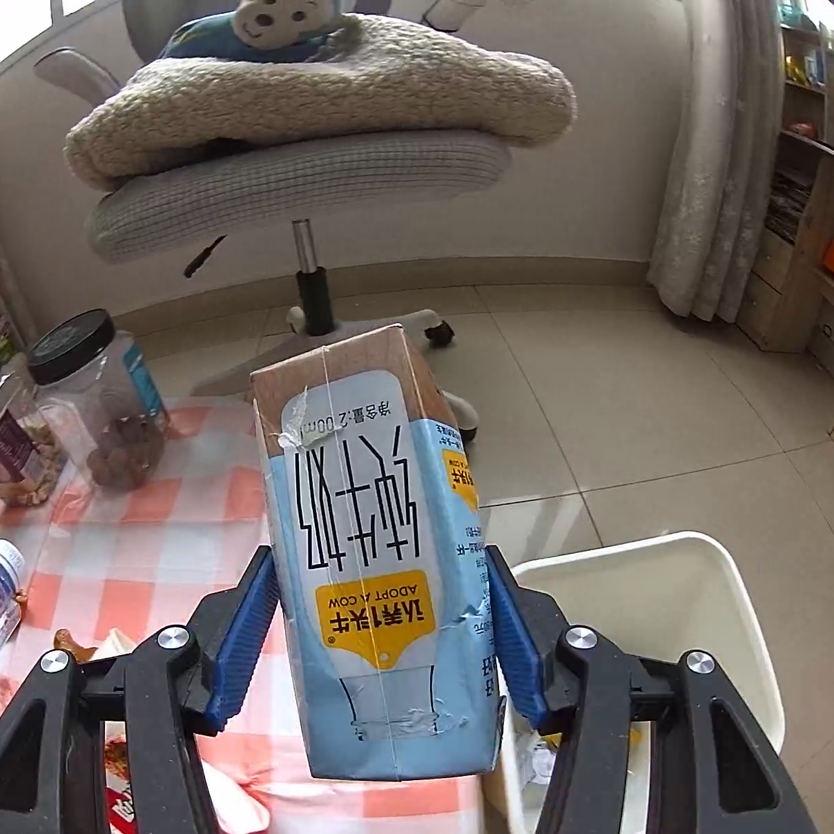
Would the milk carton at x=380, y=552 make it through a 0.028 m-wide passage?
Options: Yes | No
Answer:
No
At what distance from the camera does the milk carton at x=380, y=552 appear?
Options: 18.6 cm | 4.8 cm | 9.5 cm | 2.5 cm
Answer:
9.5 cm
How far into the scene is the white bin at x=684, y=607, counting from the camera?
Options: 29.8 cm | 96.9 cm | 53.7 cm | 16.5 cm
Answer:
29.8 cm
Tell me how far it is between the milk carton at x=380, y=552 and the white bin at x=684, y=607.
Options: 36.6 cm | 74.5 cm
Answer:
36.6 cm
